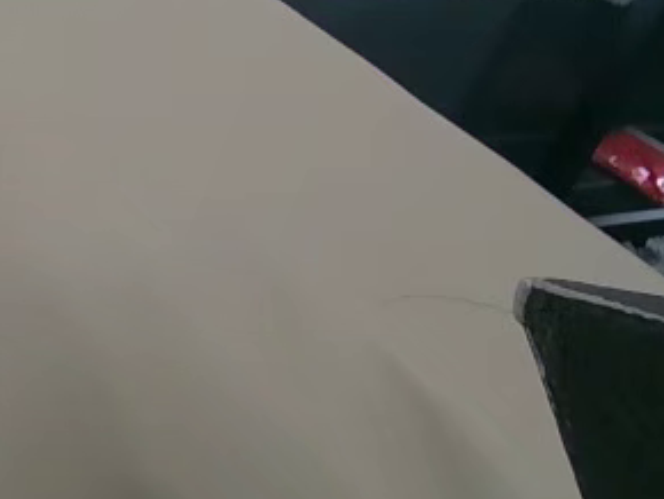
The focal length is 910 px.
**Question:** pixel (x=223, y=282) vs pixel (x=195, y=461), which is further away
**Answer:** pixel (x=223, y=282)

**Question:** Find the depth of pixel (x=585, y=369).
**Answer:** about 97 millimetres

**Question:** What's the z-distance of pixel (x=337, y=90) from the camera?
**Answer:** about 247 millimetres

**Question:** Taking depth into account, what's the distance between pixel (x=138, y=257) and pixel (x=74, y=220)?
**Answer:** about 14 millimetres

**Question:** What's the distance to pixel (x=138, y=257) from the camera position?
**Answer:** about 156 millimetres

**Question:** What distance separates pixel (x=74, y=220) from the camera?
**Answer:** about 159 millimetres

